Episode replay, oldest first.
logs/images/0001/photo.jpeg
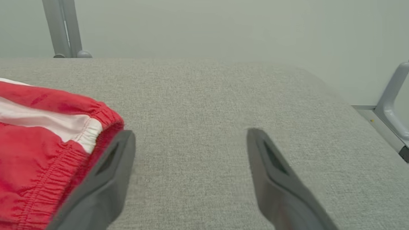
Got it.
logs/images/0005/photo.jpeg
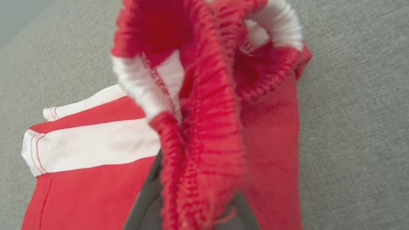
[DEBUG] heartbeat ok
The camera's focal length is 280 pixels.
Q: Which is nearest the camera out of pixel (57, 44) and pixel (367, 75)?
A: Pixel (367, 75)
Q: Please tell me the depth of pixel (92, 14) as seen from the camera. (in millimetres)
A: 277 millimetres
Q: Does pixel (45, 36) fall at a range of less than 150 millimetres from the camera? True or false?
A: False
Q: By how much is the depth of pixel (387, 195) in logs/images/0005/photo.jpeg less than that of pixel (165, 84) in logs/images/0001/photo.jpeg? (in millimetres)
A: 236 millimetres
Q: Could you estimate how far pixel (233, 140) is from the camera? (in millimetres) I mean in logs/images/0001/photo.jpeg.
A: 302 millimetres
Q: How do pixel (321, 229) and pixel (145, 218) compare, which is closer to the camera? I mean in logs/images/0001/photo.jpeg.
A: Pixel (321, 229)
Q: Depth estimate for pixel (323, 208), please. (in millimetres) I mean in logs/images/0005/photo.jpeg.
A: 147 millimetres
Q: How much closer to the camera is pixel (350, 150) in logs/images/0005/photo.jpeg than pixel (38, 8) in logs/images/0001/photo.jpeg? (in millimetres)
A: 451 millimetres
